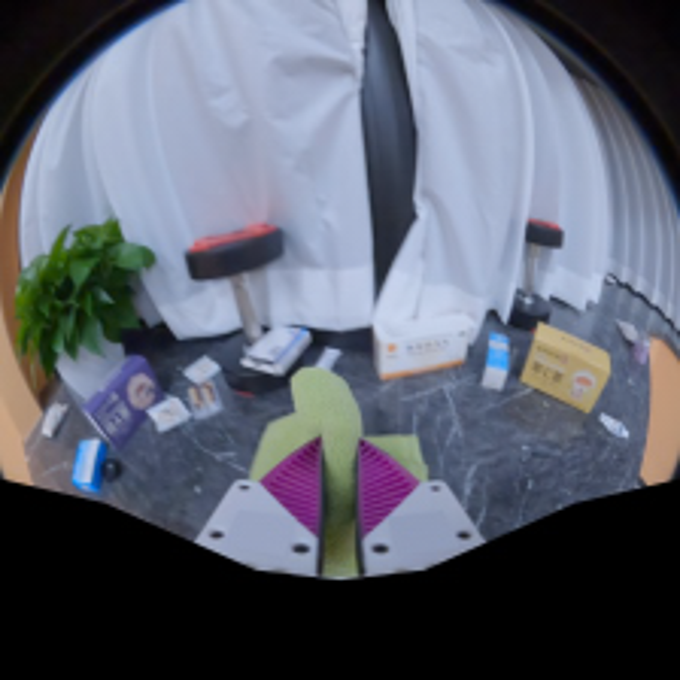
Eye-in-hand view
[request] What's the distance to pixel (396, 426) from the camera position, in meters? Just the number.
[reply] 0.365
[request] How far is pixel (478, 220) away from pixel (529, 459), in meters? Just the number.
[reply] 0.378
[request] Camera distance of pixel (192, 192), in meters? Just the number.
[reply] 0.353
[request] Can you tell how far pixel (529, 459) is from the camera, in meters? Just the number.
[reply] 0.269
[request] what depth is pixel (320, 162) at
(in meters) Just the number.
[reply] 0.319
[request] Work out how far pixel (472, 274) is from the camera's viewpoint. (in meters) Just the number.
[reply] 0.414
